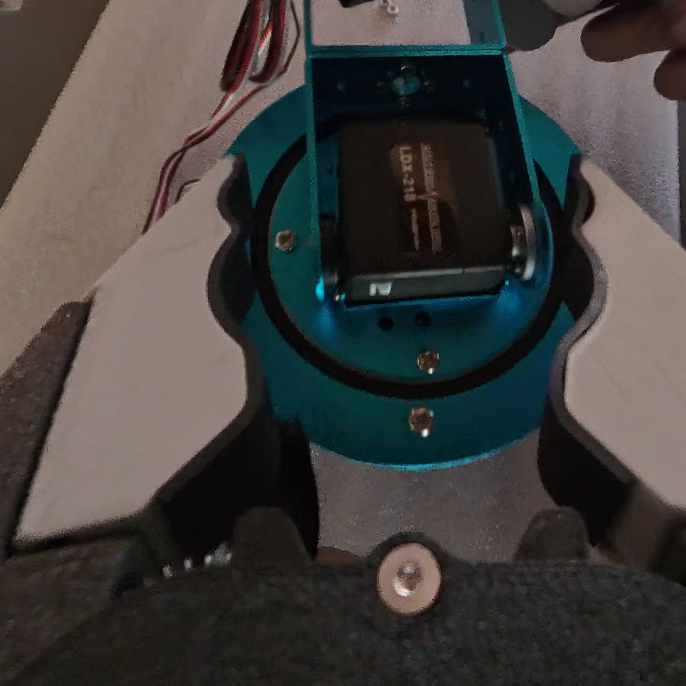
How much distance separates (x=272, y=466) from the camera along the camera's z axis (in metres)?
0.087

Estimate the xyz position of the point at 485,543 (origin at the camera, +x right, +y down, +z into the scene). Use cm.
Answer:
(5.2, 6.6, 21.3)

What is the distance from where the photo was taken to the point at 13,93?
25.5cm

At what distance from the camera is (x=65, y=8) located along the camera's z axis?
26.3cm

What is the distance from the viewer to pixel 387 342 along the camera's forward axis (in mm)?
142

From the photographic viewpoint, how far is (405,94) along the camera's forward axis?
0.143 meters

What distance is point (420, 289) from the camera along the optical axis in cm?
13.1

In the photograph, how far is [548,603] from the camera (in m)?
0.055

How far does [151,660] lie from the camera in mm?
56

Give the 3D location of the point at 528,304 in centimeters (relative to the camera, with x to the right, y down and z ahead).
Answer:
(4.8, -1.0, 14.0)

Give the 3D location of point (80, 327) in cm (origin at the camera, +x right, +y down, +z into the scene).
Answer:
(-3.7, -0.4, 9.0)

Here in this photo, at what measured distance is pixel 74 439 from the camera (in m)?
0.077
